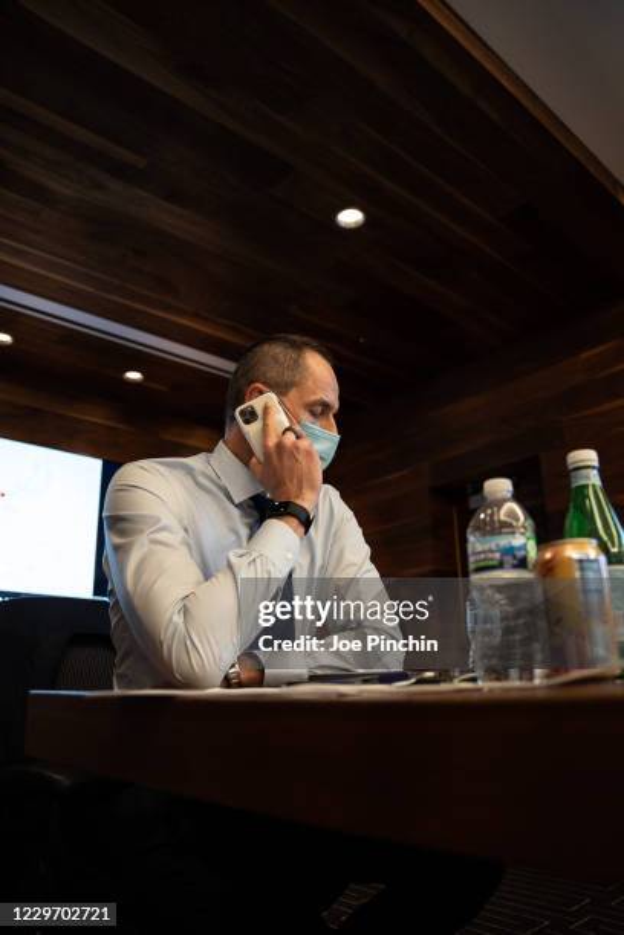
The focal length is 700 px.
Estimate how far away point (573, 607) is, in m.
0.565
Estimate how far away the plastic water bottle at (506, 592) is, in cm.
67.5
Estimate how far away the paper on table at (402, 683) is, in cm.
47.5
